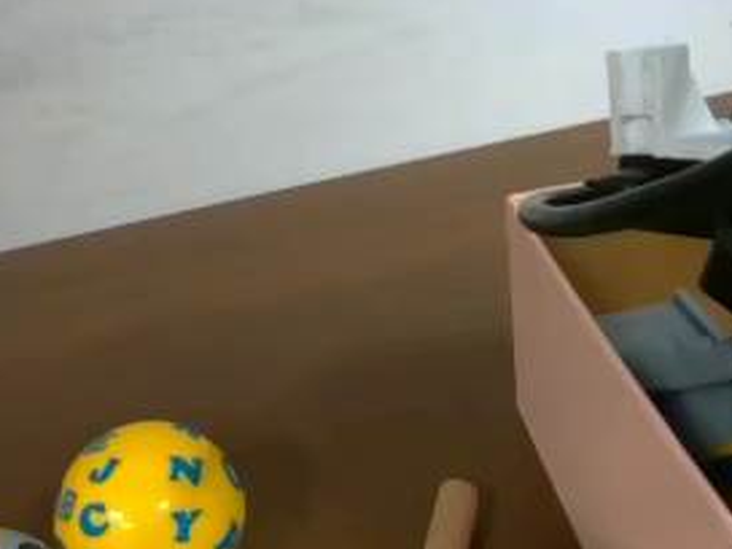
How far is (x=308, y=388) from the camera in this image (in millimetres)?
415

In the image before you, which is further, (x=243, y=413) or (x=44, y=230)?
(x=44, y=230)

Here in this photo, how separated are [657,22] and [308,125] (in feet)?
0.85

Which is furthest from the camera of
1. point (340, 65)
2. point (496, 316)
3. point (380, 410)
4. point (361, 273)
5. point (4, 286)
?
point (340, 65)

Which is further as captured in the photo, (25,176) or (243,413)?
(25,176)

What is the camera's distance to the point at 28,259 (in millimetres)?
582

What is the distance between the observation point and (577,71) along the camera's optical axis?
24.98 inches

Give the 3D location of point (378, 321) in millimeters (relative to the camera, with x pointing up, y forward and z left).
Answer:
(-25, 459, -6)

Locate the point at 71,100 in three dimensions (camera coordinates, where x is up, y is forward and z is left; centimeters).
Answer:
(11.3, 55.9, 19.2)

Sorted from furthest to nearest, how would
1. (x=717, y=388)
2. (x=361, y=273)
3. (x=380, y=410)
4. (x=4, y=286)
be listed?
1. (x=4, y=286)
2. (x=361, y=273)
3. (x=380, y=410)
4. (x=717, y=388)

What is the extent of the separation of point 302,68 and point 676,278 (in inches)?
13.44

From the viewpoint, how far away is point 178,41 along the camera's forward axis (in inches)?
22.00

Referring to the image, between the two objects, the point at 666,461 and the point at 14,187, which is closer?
the point at 666,461

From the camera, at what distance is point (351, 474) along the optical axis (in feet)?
1.18

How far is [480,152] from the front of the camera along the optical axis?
0.64 m

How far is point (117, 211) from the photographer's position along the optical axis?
1.972 ft

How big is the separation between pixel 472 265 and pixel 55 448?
24.2cm

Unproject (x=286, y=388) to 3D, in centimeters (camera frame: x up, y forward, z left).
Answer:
(-5.5, 41.7, 3.8)

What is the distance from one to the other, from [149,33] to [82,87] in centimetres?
5.6

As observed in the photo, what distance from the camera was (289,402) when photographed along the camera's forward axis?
1.339ft

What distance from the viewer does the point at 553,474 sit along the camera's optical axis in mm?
324

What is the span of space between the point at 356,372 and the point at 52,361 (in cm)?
17.1

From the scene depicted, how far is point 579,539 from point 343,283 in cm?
22.9
